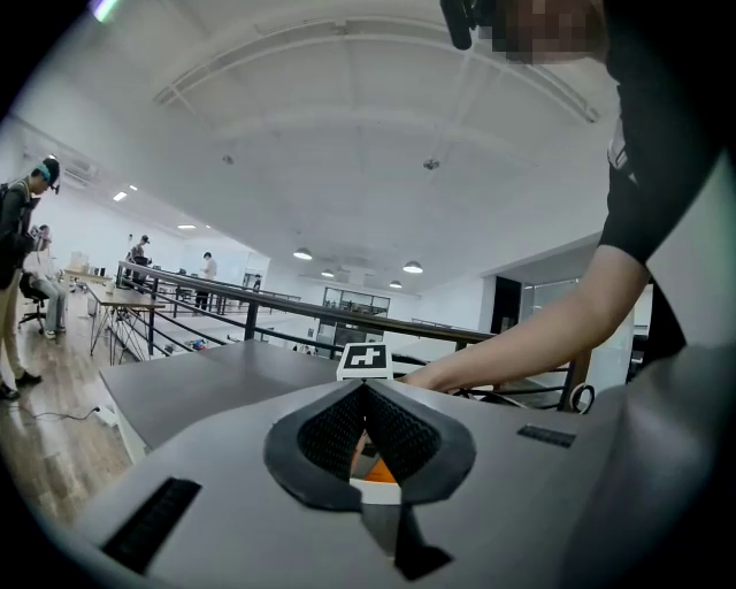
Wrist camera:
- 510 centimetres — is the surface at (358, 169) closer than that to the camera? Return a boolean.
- True
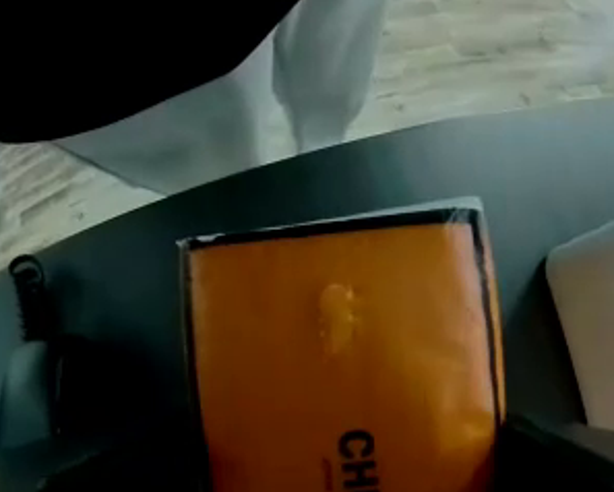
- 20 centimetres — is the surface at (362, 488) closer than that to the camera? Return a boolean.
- True
